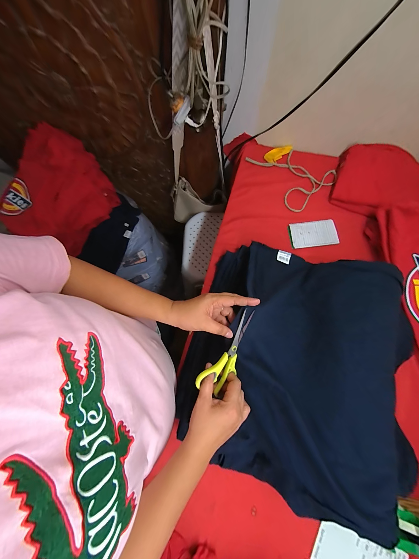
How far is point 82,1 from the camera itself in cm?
42.0

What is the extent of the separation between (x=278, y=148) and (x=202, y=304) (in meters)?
0.665

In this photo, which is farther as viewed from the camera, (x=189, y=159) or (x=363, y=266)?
(x=189, y=159)

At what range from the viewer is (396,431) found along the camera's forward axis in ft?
1.199

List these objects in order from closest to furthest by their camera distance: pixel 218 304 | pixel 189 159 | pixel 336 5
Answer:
pixel 218 304
pixel 336 5
pixel 189 159

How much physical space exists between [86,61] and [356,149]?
822 millimetres

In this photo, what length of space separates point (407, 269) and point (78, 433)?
0.739 metres

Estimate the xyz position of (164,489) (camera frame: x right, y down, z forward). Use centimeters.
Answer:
(-6.9, 32.1, 29.9)

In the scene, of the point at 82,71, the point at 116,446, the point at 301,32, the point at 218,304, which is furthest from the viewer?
the point at 82,71

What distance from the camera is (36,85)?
60.9 centimetres

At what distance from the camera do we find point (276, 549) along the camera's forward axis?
419 mm

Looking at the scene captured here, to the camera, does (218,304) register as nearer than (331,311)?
Yes

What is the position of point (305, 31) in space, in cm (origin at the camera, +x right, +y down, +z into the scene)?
(23.3, -60.5, 47.7)

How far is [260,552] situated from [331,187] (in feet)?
3.177

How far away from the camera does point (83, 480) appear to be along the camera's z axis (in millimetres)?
172

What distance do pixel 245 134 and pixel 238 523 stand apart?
1.106 meters

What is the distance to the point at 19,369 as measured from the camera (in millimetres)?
165

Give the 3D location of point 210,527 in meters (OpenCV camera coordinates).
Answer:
(0.001, 0.550, 0.434)

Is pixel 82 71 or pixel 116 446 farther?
pixel 82 71

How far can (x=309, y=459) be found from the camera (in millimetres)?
348

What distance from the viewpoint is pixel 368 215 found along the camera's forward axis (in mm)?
609

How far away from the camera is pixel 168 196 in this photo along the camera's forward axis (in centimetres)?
101.6

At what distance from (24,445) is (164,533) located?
0.879ft
